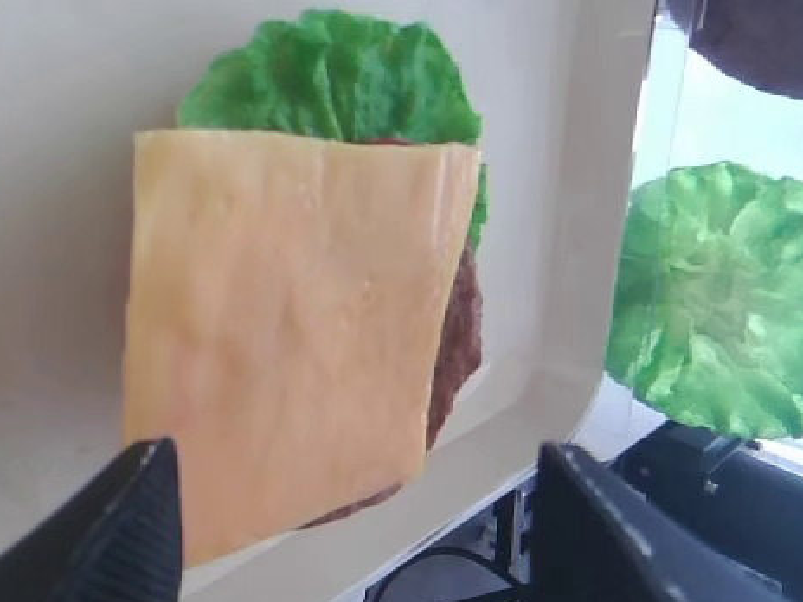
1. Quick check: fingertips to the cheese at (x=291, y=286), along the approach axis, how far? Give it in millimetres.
Around 50 mm to go.
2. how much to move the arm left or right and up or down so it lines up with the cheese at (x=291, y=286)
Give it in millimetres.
Roughly 12 mm to the left and 9 mm up.
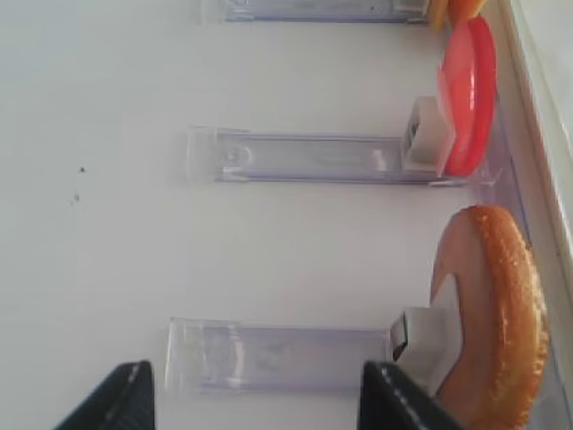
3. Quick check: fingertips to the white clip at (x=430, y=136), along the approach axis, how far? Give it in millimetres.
Around 248 mm to go.
